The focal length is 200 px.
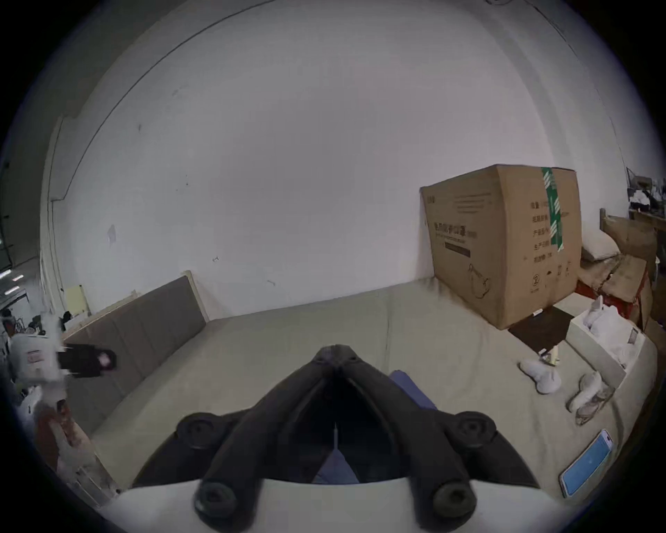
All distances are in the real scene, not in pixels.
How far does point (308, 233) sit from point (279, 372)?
0.692m

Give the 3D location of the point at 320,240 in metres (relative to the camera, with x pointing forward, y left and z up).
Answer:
(1.029, 0.064, 0.140)

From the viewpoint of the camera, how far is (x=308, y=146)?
2.974 feet

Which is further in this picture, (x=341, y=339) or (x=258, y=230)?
(x=258, y=230)

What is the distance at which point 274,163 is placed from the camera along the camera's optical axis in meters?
0.937

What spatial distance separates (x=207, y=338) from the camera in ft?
2.968

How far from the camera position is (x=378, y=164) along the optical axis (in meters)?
0.912

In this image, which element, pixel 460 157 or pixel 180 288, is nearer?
pixel 460 157

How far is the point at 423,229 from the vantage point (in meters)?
0.983

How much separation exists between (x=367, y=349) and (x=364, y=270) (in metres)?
0.530

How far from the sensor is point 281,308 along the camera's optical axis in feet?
3.701

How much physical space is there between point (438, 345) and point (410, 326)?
0.148 metres

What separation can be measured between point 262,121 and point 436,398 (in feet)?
4.560

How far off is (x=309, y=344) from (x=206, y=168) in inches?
45.62

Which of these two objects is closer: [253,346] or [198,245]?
[253,346]

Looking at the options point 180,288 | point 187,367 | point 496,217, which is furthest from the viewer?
point 180,288

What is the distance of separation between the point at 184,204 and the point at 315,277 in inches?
39.10

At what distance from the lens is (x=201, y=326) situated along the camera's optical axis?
1083 millimetres

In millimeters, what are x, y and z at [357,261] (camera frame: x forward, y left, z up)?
(1045, -129, 31)

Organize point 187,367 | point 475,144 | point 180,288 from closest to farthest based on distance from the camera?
1. point 187,367
2. point 475,144
3. point 180,288

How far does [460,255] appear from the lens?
0.685 m

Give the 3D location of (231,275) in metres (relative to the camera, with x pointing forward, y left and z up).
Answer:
(1.108, 0.623, -0.052)

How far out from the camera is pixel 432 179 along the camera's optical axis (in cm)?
90.8
